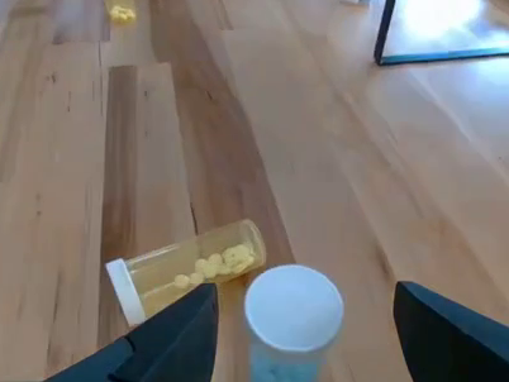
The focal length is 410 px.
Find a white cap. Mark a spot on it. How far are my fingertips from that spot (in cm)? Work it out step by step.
Where the fingertips would meet: pixel (314, 298), depth: about 10.9 cm
White cap: pixel (295, 309), depth: about 10.7 cm
Forward = object depth - fingertip depth = 10.7 - 10.9 = -0.2 cm
Right of the fingertips: about -0.5 cm
Down from the fingertips: about 0.2 cm
Distance = sqrt(forward^2 + right^2 + down^2) = sqrt((-0.2)^2 + (-0.5)^2 + 0.2^2) = 0.6 cm
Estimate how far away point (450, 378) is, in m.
0.079
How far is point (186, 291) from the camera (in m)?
0.173
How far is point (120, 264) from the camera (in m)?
0.156
